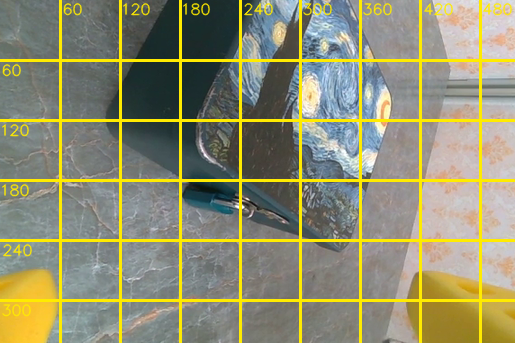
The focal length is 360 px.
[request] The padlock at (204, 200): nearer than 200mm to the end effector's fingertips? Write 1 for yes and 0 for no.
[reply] 1
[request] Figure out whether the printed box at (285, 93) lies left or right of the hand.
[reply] right
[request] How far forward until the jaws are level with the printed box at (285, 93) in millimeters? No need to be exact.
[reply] 97
